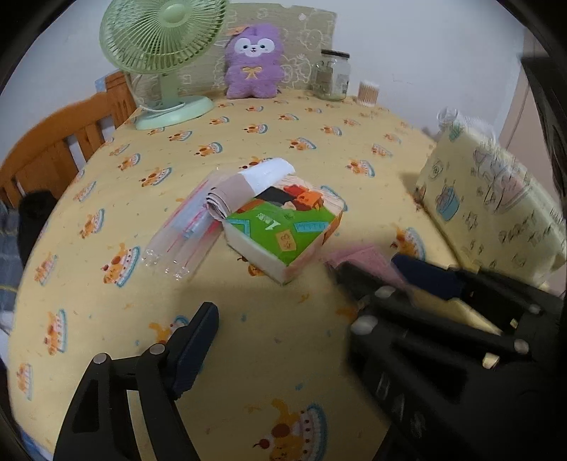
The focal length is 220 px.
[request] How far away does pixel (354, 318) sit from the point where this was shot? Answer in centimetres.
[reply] In camera coordinates, pixel (354, 318) has a depth of 12.4 centimetres.
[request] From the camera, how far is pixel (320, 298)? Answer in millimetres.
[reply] Along the camera's viewing axis, pixel (320, 298) is 132 millimetres out.
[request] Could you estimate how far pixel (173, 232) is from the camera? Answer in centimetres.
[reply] Relative to the camera, pixel (173, 232) sits at a depth of 12.9 centimetres.
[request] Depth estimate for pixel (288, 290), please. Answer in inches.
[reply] The camera is separated from pixel (288, 290) by 5.3 inches.
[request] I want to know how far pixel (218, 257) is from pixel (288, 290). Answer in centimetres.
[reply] Pixel (218, 257) and pixel (288, 290) sit about 5.3 centimetres from each other.
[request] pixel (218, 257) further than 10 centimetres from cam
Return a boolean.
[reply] True
